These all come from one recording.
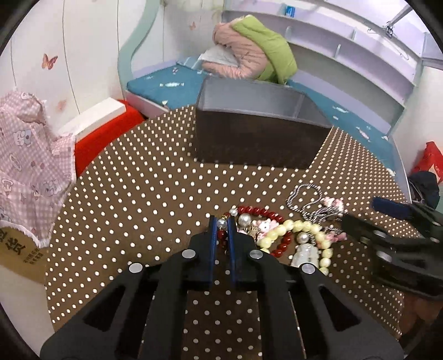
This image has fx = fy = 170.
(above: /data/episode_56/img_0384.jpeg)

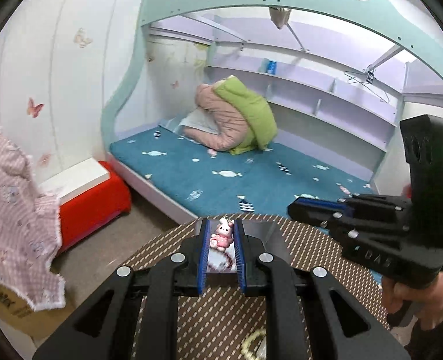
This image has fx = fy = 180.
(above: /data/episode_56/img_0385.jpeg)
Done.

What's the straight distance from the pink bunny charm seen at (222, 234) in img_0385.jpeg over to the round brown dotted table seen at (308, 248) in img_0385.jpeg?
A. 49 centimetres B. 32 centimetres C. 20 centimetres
B. 32 centimetres
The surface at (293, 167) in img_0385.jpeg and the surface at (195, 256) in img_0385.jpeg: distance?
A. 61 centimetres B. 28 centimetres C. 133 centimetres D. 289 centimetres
C. 133 centimetres
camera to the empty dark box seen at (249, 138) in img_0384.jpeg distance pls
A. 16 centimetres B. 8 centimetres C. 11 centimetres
A. 16 centimetres
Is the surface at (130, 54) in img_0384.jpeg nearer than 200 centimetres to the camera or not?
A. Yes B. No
A. Yes
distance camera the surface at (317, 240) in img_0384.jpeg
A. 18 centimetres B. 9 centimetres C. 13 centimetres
C. 13 centimetres
